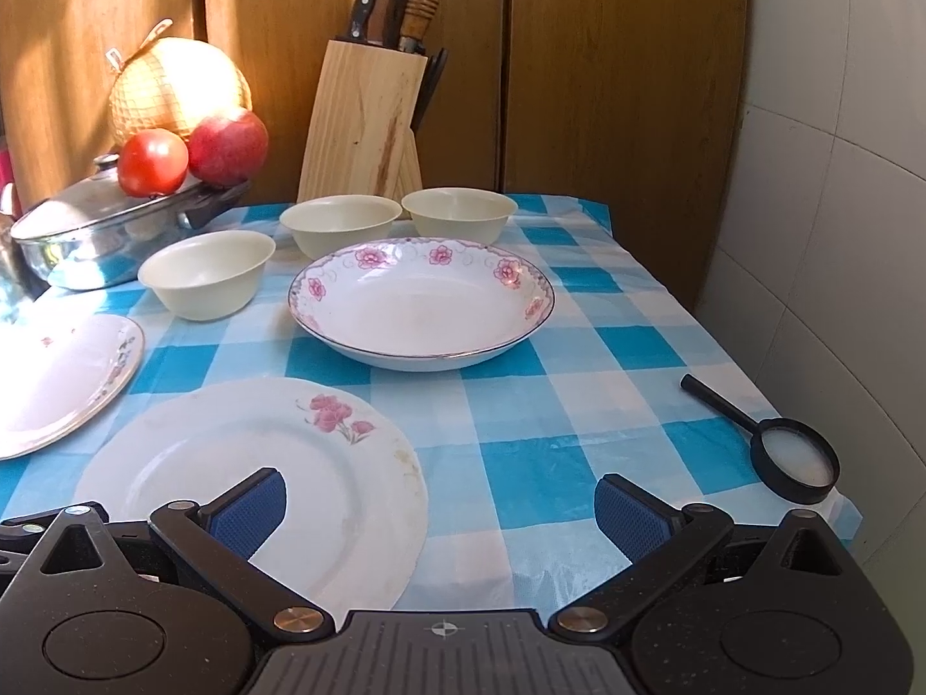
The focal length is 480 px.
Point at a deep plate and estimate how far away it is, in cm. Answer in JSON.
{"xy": [422, 304], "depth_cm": 36.3}
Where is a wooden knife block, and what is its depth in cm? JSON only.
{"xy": [365, 123], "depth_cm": 47.7}
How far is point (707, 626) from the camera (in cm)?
5.0
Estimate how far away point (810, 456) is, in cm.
23.1
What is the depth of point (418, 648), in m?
0.051
